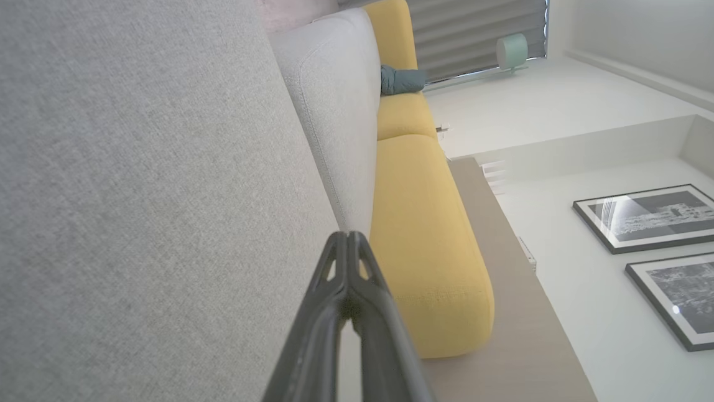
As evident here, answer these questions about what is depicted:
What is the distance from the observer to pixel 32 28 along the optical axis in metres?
0.12

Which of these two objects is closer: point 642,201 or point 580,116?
point 642,201

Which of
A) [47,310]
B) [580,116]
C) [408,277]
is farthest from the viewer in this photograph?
[580,116]

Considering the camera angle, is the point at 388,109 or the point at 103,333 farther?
the point at 388,109

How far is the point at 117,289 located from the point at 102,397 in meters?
0.05

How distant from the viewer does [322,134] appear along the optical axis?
62.9cm

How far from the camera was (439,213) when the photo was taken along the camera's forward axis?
1.05 m

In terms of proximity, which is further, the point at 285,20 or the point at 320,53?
the point at 285,20

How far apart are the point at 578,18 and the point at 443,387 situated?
395.1cm

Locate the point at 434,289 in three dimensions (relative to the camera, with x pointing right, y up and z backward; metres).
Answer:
(0.204, -0.233, -0.800)

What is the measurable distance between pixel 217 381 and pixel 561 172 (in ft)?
7.75

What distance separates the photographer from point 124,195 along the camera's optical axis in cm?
14.2

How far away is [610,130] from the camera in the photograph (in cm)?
187.1

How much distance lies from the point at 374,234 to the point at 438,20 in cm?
320.6

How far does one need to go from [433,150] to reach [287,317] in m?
1.39

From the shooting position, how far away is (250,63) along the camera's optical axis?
29.6cm

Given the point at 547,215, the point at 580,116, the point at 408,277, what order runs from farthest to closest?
the point at 580,116 > the point at 547,215 > the point at 408,277

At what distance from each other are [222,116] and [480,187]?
1645 mm

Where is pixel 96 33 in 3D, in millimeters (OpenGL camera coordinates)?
(-128, 82, -142)

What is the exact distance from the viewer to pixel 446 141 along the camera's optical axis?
226.6cm

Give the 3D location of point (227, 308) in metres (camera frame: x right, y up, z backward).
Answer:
(-0.086, -0.072, -0.196)

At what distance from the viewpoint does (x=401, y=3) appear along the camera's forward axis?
2553 millimetres

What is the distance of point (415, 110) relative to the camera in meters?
1.99
